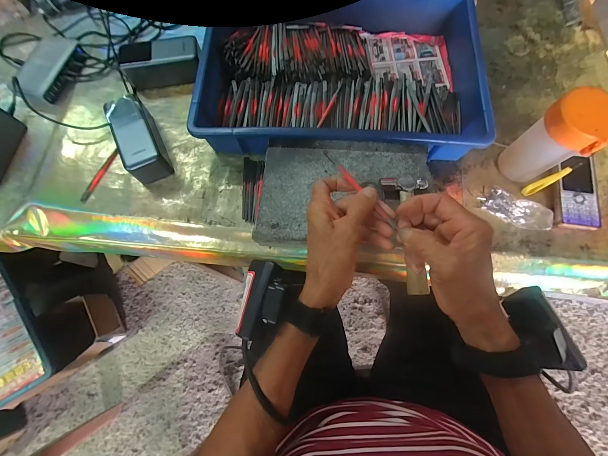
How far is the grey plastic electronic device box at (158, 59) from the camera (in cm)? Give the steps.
Opposite edges: (121, 69), (198, 57)
Physical span ~ 13.3 cm
Span in pixels = sqrt((198 - 121)**2 + (69 - 57)**2) = 78 px
Focal length ~ 280 px
Depth = focal length * physical span / span in pixels = 280 * 13.3 / 78 = 47.7 cm
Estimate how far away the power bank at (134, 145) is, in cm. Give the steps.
Opposite edges: (120, 97), (154, 182)
Physical span ~ 14.3 cm
Span in pixels = sqrt((154 - 120)**2 + (182 - 97)**2) = 92 px
Depth = focal length * physical span / span in pixels = 280 * 14.3 / 92 = 43.5 cm
